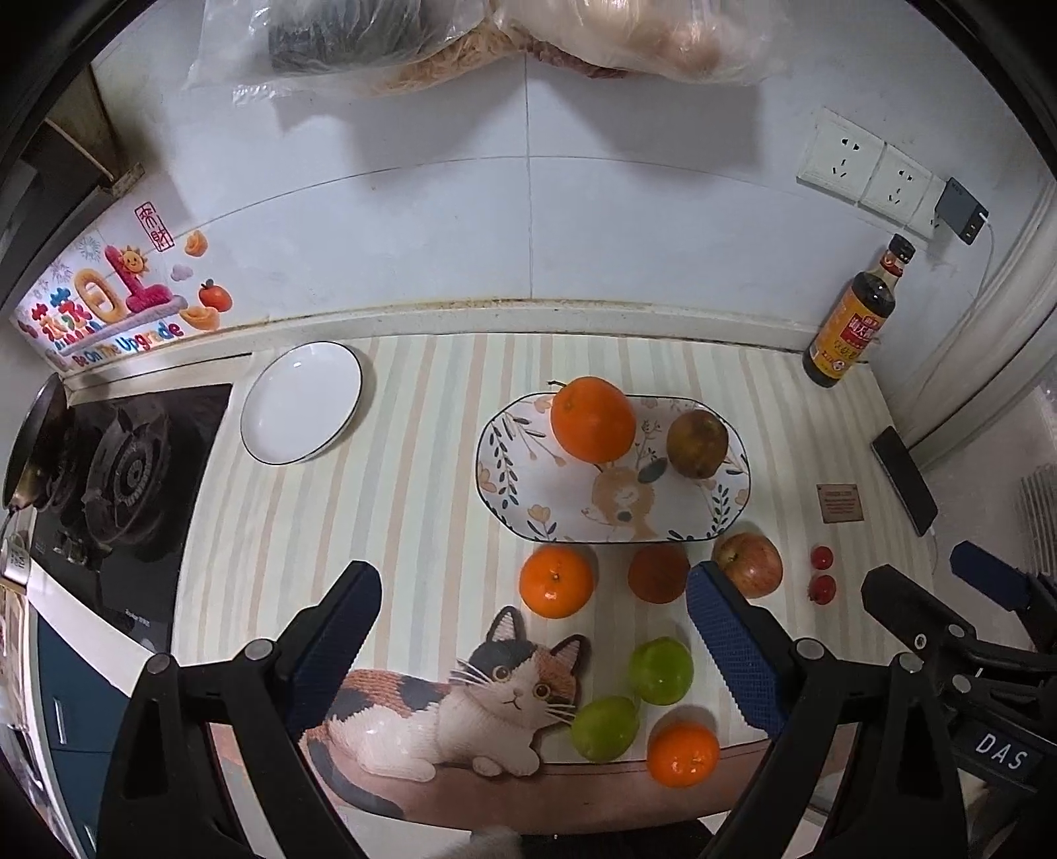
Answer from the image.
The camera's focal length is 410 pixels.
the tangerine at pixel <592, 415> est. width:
8 centimetres
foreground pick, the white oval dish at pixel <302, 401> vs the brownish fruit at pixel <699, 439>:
the brownish fruit
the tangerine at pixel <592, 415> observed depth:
35 centimetres
